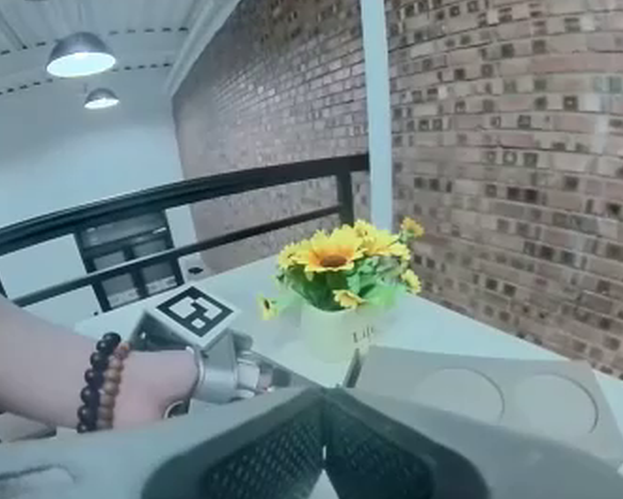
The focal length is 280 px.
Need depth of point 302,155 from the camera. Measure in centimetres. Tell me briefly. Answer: Roughly 182.5 cm.
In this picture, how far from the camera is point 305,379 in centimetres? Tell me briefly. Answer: Close to 25.2 cm.
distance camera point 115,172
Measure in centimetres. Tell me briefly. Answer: It's 453.2 cm away.
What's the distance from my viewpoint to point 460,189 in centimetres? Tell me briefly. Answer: 100.5 cm from the camera.
